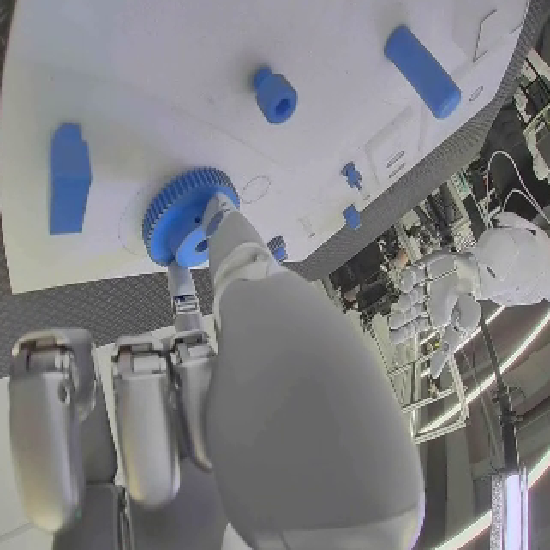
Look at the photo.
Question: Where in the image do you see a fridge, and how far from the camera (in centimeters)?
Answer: can't see any fridge

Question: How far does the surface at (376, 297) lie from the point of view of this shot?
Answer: 177.6 cm

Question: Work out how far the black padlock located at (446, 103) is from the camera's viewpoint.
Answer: black padlock not found

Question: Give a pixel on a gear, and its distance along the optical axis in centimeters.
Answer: (192, 211), 11.2 cm

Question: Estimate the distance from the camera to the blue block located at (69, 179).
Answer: 4.6 cm

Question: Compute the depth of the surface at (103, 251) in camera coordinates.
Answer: 10.4 cm

